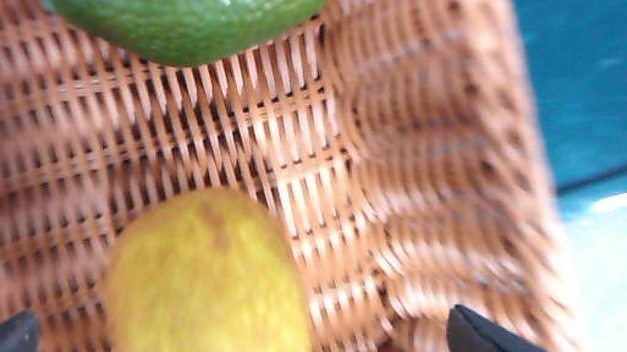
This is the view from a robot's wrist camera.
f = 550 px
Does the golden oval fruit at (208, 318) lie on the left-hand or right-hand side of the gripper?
Left.

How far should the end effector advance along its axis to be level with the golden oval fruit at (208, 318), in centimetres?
About 1.7 centimetres.

